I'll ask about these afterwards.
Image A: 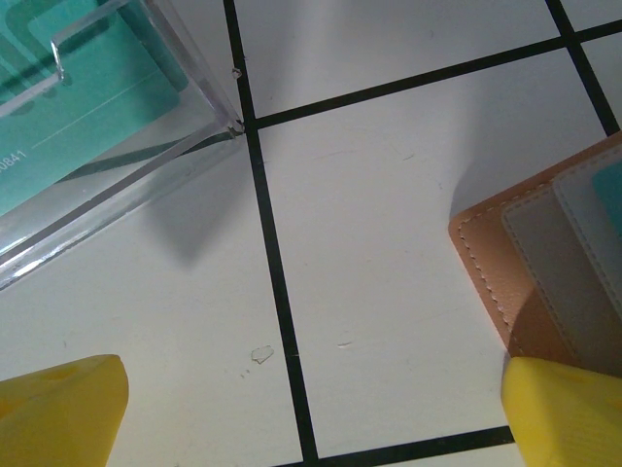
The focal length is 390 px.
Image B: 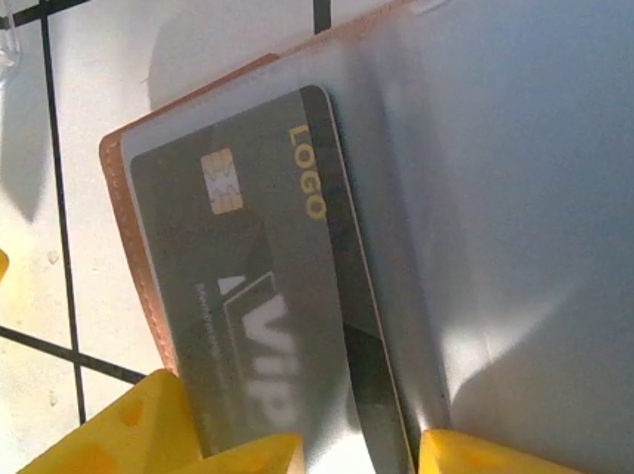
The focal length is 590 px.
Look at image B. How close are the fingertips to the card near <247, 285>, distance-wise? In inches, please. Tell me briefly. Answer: I'd put it at 1.5 inches.
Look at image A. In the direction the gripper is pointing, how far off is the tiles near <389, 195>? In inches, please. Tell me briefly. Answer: I'd say 1.4 inches.
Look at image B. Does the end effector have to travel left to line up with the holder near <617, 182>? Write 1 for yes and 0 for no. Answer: 0
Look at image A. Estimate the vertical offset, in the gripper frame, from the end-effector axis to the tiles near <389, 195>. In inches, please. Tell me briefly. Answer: Move 1.3 inches up.
